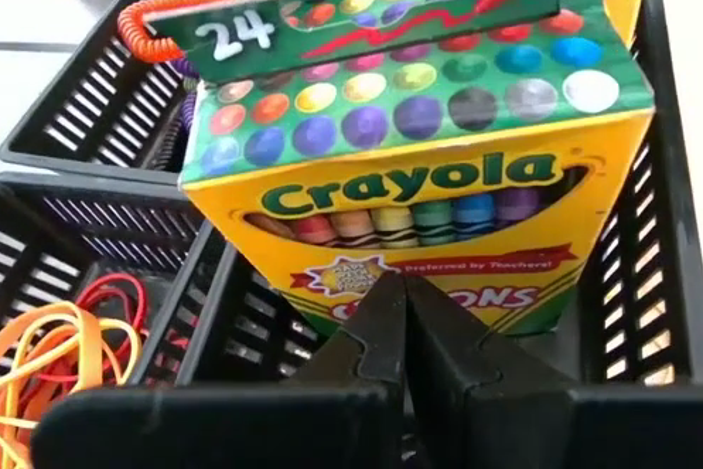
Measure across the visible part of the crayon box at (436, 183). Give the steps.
Real size ≈ 7.5 cm
Edge pixels: (217, 228), (640, 142)
Size in pixels = √((640 - 217)² + (228 - 142)²) = 432 px
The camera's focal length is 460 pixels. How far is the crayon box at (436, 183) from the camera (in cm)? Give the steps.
Depth = focal length · real size / size in pixels = 460 · 7.5 / 432 = 8.0 cm
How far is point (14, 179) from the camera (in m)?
0.173
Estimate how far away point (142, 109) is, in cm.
23.4
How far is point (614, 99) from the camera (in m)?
0.068
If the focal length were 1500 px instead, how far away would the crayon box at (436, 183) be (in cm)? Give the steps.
Depth = focal length · real size / size in pixels = 1500 · 7.5 / 432 = 26.0 cm
